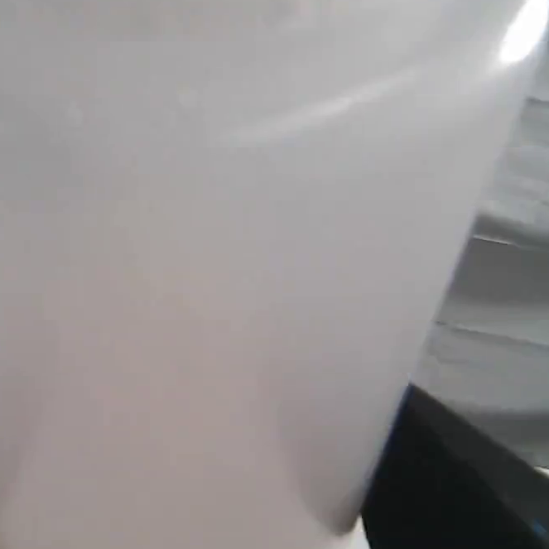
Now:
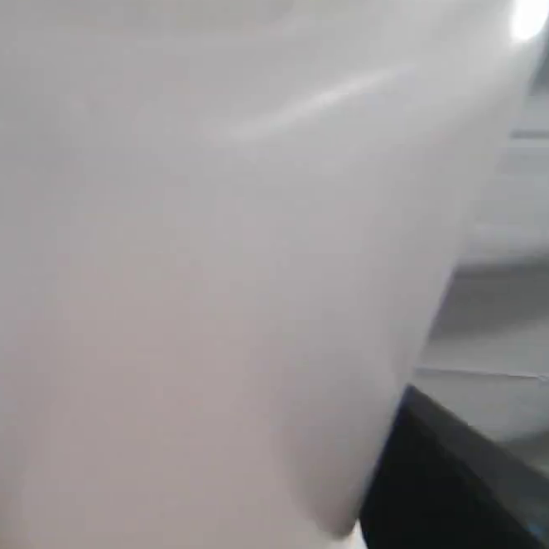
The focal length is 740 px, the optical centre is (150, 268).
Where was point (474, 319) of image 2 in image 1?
[547, 289]
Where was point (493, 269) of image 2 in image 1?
out of view
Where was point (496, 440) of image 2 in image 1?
[541, 412]
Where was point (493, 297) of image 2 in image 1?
out of view
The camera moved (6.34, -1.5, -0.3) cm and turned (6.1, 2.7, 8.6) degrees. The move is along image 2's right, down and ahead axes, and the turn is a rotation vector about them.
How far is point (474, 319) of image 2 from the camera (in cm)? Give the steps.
Same point in image 1: (547, 289)
Lens distortion: small
With the camera's turn undone = (547, 289) rotated by (-6.1, -2.7, -8.6) degrees = (509, 310)
Shift in x = 509 - 474 = 35 px
Pixels from centre = 509 - 150 = 359 px
Depth = (focal length * move right - pixels from centre * move ahead) / shift = (740 * 6.34 - 359 * (-0.3)) / 35 = (4691.6 - (-107.7)) / 35 = 4799.3 / 35 = 137.1 cm
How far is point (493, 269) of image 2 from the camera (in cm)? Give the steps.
Same point in image 1: out of view, so can't triangulate
Depth by eye ~ 133.7 cm
